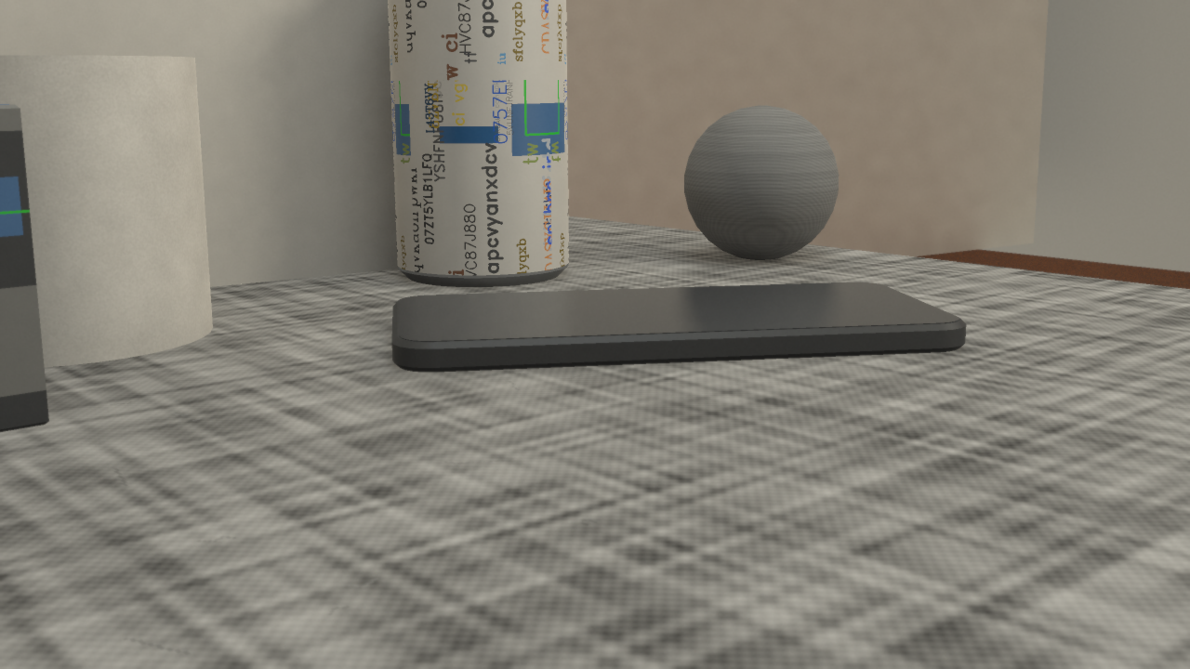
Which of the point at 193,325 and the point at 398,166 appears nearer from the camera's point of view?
the point at 193,325

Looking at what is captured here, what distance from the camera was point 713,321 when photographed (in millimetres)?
359

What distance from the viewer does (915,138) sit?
5.074 m

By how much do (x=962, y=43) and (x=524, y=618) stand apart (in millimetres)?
5305

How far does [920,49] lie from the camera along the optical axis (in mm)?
5012

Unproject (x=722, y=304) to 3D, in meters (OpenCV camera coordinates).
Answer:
(0.038, -0.009, 0.385)

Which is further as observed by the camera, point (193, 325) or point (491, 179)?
point (491, 179)

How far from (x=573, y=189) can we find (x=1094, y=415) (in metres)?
3.988

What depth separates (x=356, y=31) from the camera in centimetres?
49.2

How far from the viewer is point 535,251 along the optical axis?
0.472 m

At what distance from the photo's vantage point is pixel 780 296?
0.397 metres

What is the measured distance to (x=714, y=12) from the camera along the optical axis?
4.440 m

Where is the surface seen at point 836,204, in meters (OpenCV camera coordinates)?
(0.918, -0.494, 4.898)

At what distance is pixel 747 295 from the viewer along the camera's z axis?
401 mm

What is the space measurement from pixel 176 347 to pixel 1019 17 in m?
5.424

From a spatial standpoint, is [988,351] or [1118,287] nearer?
[988,351]

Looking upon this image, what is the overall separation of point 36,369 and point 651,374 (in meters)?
0.145
